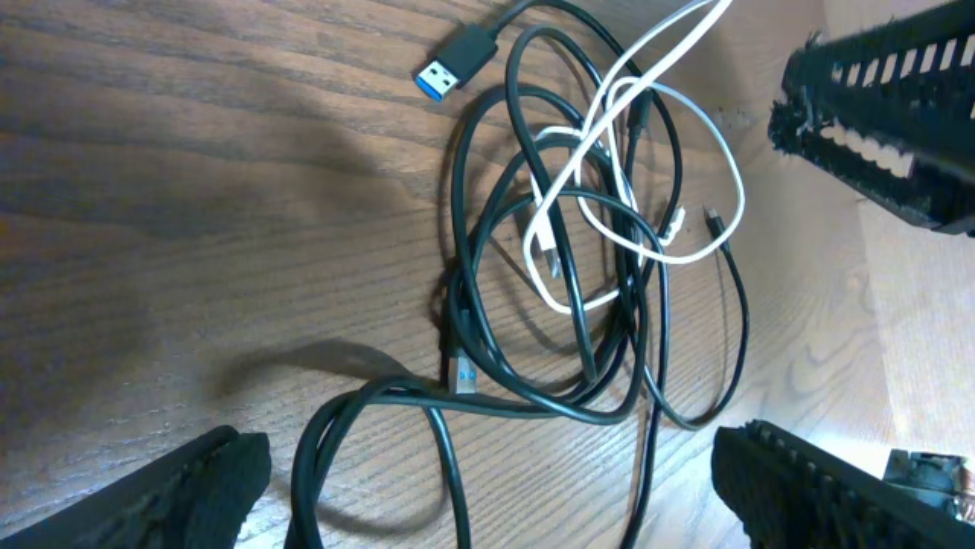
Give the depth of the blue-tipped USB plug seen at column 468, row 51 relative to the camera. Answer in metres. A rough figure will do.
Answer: 0.19 meters.
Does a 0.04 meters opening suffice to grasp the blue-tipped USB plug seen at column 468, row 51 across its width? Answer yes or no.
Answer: Yes.
